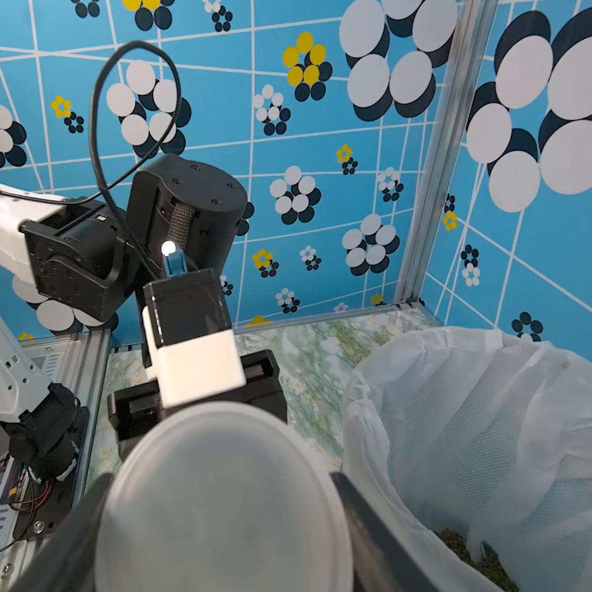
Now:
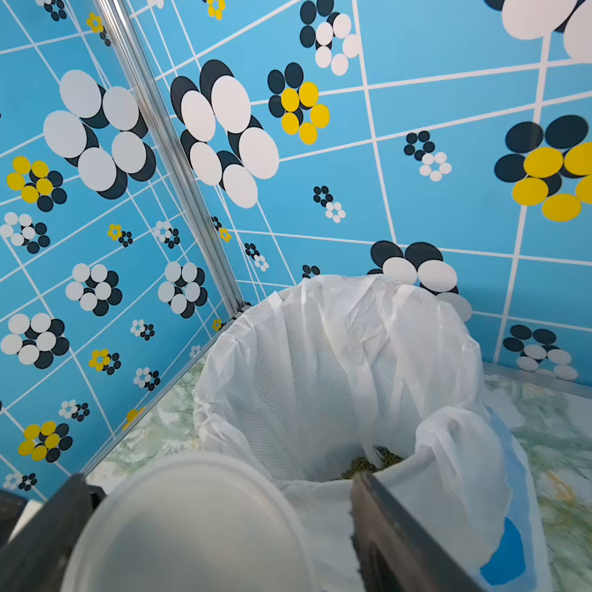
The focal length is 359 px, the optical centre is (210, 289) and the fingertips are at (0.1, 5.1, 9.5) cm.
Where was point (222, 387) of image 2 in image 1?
[386, 381]
